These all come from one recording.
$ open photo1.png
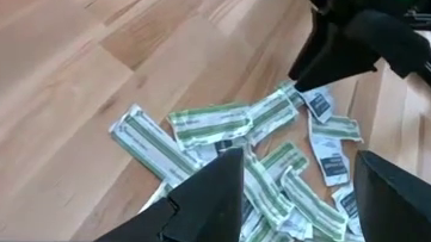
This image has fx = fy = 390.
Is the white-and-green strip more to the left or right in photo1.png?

right

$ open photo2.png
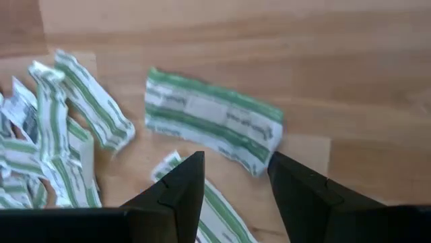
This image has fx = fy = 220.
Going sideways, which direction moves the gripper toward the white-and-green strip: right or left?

left

